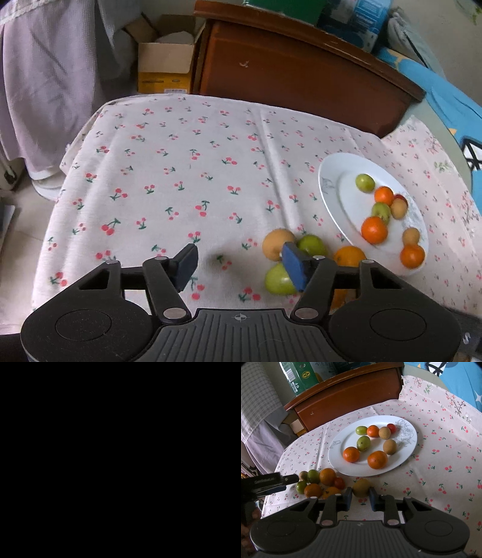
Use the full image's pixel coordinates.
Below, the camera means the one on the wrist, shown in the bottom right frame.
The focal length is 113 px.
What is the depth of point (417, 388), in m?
0.26
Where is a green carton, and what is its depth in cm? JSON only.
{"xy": [299, 375], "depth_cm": 26.2}
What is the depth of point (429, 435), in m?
0.21
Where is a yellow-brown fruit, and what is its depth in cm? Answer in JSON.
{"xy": [360, 487], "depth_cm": 13.7}
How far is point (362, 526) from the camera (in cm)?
5.3
